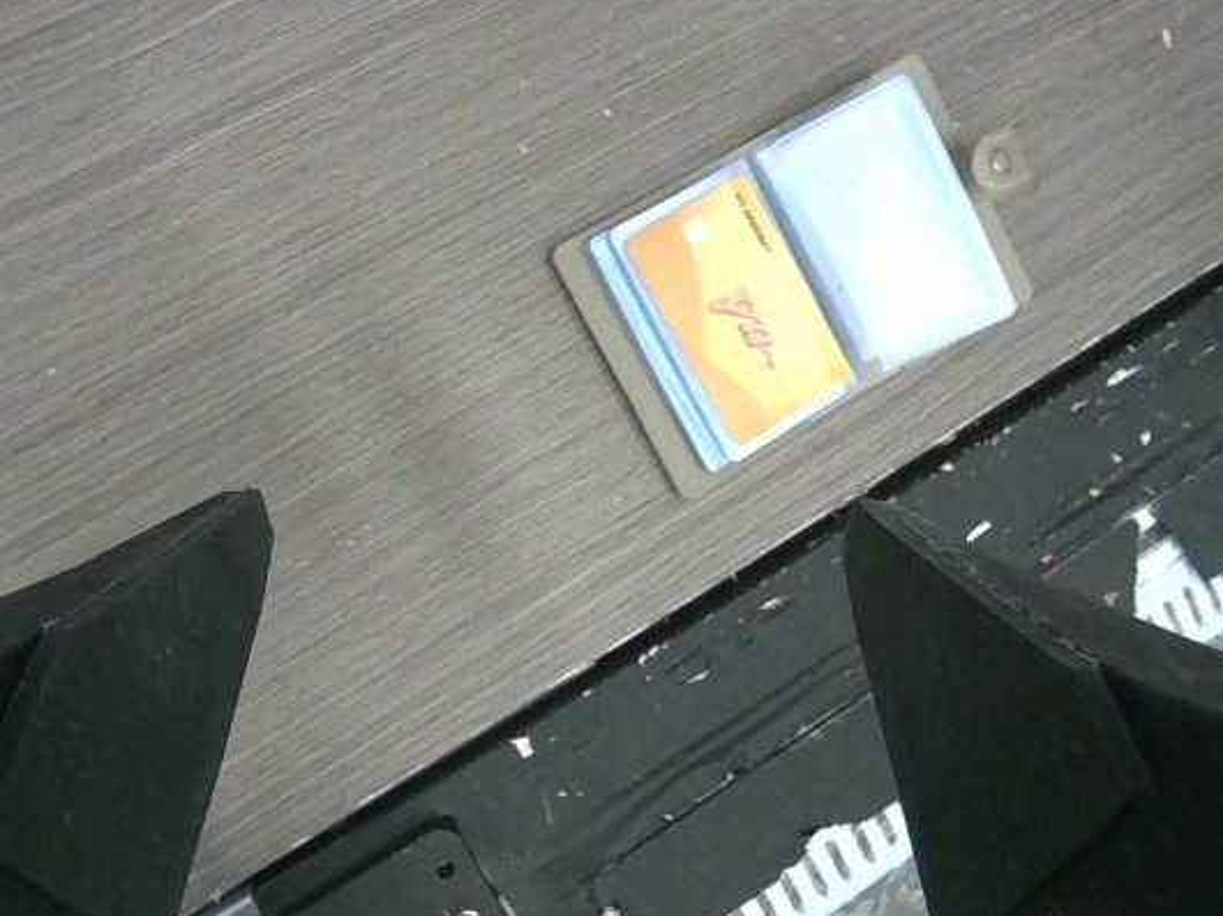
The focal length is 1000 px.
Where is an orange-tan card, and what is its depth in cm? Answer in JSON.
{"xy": [711, 257], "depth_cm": 35.9}
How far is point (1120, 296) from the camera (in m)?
0.413
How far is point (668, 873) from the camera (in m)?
0.362
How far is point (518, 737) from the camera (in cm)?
35.4
